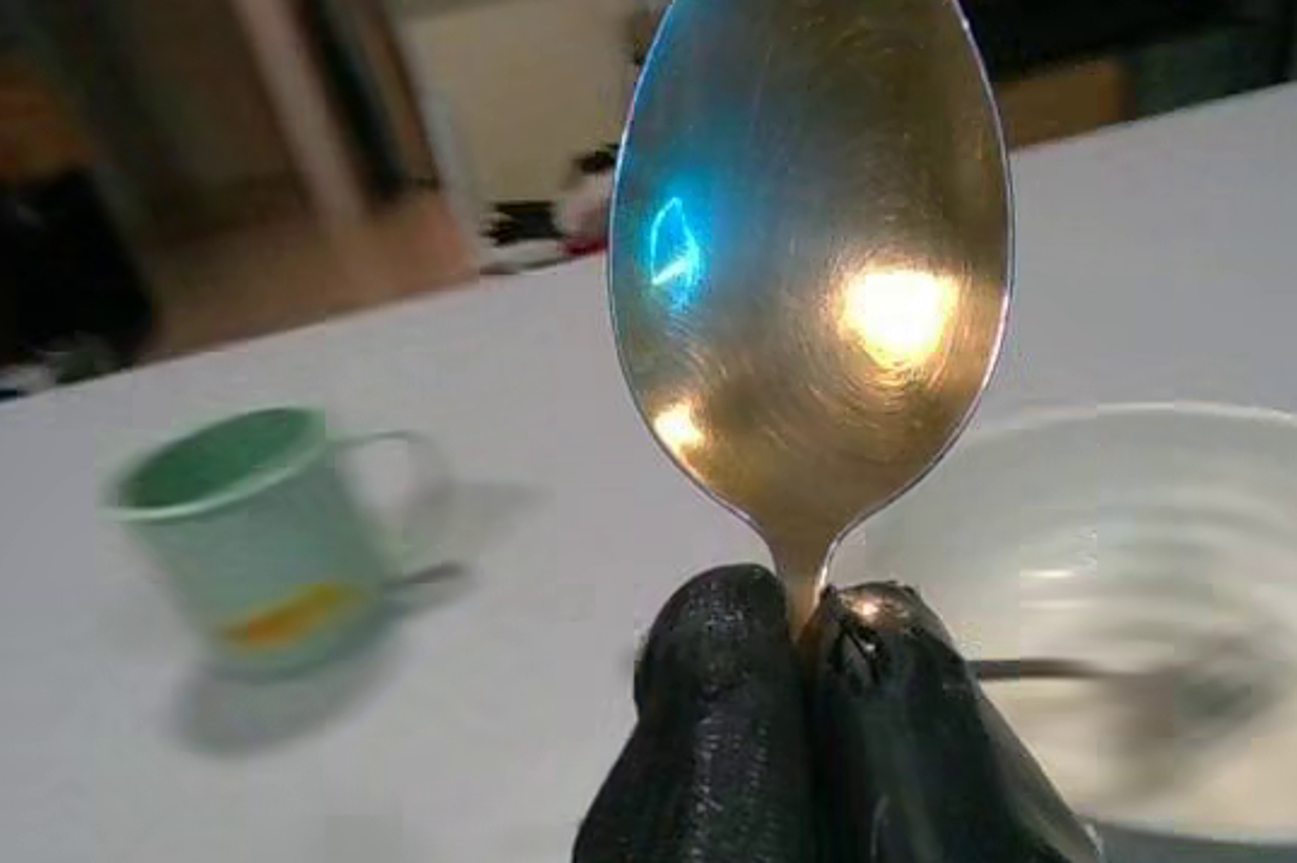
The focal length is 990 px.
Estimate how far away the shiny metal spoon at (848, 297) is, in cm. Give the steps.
Physical span ≈ 4.4 cm
Opposite edges: (611, 297), (1006, 297)
Span in pixels = 1006 - 611 = 395 px
Depth = focal length * physical span / span in pixels = 990 * 4.4 / 395 = 11.0 cm
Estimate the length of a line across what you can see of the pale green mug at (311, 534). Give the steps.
Physical span ≈ 10.1 cm
Opposite edges: (230, 417), (374, 626)
Span in pixels = sqrt((374 - 230)^2 + (626 - 417)^2) = 254 px
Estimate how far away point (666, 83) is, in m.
0.11
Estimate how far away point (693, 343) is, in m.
0.11
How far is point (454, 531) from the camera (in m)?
0.44
